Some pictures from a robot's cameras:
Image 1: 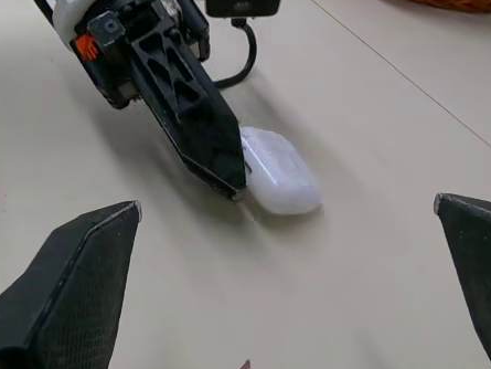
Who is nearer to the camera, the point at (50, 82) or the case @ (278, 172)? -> The case @ (278, 172).
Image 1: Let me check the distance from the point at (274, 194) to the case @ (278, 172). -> Approx. 0.6 inches.
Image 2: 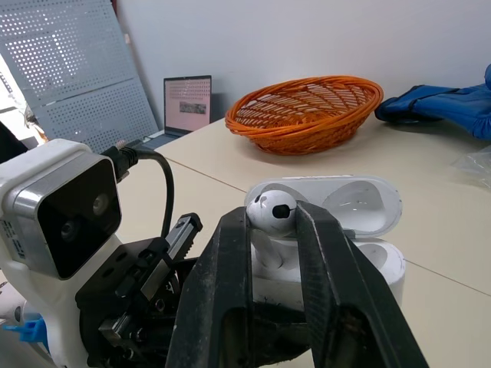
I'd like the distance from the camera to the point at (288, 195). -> Approx. 3.7 inches.
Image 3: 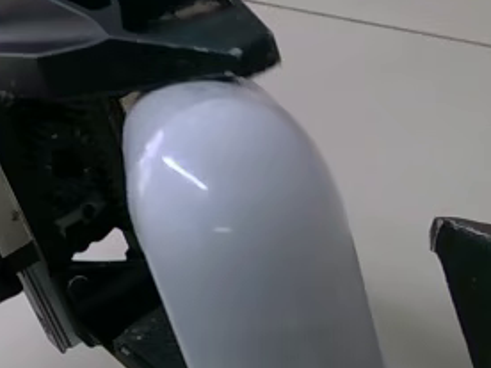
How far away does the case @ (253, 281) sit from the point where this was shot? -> Approx. 3.1 inches.
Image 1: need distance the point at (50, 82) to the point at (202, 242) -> Approx. 6.2 inches.
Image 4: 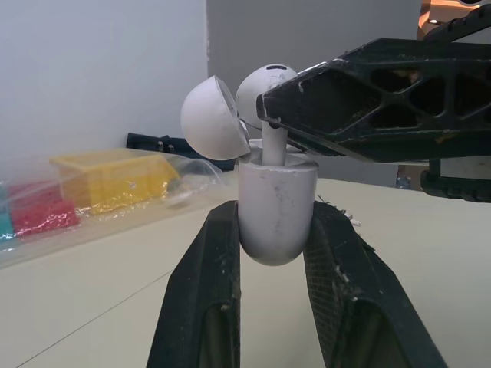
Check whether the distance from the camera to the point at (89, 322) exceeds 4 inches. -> Yep.
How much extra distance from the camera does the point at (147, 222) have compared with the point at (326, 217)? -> Approx. 12.8 inches.
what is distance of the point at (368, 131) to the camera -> Approx. 2.5 inches.
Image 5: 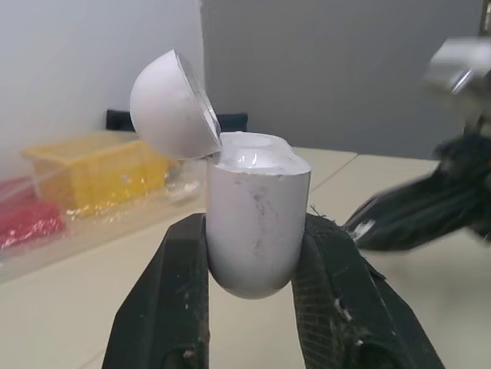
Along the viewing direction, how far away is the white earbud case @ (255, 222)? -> Approx. 3.0 inches.
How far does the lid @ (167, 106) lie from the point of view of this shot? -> Approx. 2.8 inches.
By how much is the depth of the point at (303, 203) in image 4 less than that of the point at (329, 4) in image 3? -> 14.9 inches.
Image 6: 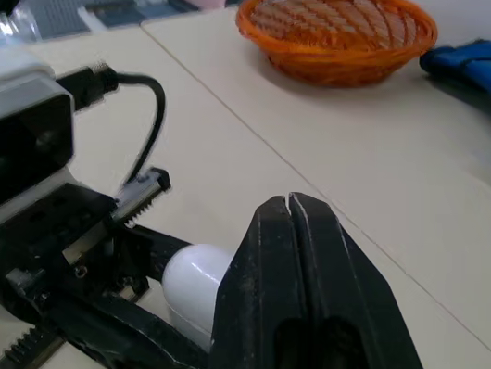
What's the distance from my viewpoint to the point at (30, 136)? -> Approx. 5.3 inches.
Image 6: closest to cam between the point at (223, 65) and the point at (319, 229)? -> The point at (319, 229).
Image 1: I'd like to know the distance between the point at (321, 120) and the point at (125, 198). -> Approx. 5.5 inches.
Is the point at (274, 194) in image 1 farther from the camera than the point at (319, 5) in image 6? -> Nope.
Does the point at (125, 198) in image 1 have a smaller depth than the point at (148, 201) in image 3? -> Nope.
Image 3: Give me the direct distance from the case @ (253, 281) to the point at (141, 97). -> Approx. 1.3 inches.
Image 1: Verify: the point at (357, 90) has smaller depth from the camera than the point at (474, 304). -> Nope.
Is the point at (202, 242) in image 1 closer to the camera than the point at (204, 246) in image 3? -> Nope.
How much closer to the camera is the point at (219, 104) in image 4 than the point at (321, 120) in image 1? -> 8.3 inches.
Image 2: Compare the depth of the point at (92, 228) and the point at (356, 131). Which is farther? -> The point at (356, 131).
